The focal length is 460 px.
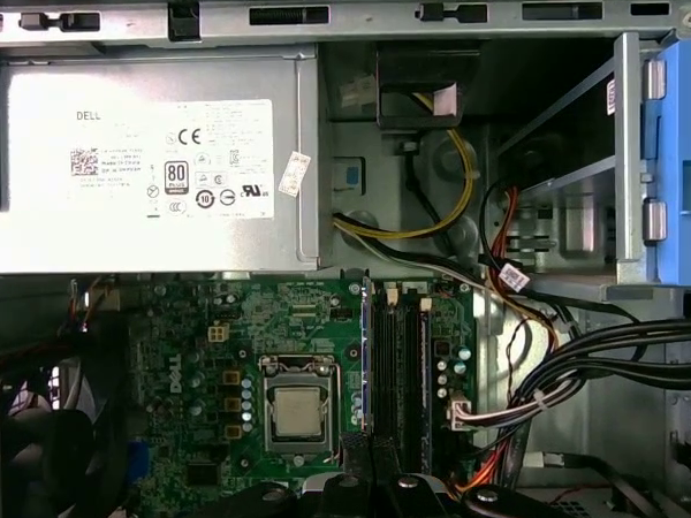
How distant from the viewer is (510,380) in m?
0.309

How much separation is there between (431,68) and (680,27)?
0.270ft

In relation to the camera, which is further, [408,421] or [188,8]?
[408,421]

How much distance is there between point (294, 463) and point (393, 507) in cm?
22.5

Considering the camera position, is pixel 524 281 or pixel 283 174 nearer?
pixel 283 174

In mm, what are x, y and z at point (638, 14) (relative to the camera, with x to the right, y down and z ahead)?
(98, -82, 155)

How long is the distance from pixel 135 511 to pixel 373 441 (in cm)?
25.2

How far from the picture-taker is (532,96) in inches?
9.46

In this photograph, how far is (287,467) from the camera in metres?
0.303

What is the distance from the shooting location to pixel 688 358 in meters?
0.308

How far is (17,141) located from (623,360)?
0.907 ft

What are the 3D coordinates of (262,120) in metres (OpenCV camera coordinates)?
(-0.030, -0.050, 0.164)

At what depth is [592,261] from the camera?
0.308 meters

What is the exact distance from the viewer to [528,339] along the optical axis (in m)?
0.313

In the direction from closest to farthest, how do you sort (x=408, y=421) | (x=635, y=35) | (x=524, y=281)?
(x=635, y=35), (x=524, y=281), (x=408, y=421)

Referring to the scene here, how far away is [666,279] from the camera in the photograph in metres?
0.155

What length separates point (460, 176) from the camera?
314 mm

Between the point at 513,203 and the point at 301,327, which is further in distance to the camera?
the point at 301,327

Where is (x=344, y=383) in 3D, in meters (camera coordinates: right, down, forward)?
(0.000, 0.084, 0.304)

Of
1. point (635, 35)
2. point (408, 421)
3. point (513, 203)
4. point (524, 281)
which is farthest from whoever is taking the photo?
point (408, 421)

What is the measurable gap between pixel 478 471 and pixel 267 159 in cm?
23.2

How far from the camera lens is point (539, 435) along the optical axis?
31.4 cm

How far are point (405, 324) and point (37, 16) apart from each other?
23.8 cm
